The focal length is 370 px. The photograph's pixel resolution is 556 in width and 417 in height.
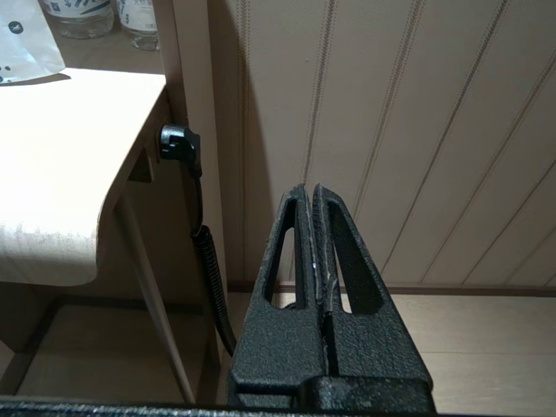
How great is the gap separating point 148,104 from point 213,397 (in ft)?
2.731

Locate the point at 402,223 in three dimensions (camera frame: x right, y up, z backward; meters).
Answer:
(0.308, -0.037, -0.931)

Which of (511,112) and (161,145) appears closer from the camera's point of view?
(161,145)

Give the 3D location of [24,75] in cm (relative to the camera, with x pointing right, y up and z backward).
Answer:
(-26.6, 14.0, -39.0)

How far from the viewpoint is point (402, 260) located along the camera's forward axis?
106.6 cm

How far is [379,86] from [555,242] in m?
0.733

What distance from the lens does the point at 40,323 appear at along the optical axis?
3.498ft

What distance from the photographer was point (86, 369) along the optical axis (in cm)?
99.9

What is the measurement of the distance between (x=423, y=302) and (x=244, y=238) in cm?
56.3

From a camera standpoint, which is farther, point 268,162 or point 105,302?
point 105,302

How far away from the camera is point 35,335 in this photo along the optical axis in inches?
41.24

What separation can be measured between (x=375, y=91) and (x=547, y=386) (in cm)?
91.5

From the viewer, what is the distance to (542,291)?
117.2 centimetres

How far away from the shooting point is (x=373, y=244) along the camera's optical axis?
99.8 cm

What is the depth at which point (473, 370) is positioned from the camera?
3.221 feet

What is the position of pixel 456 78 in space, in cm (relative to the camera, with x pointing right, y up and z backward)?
(29.7, 21.8, -62.3)

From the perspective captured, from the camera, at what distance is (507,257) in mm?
1043

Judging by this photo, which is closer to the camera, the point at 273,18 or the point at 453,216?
the point at 273,18

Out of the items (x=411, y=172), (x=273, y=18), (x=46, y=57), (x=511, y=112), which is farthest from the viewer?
(x=411, y=172)

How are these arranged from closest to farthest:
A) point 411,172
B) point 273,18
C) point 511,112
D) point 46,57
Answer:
point 46,57 < point 273,18 < point 511,112 < point 411,172

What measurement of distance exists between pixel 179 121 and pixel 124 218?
158mm

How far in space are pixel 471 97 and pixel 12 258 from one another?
694mm

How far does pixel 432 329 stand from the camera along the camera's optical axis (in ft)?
3.429
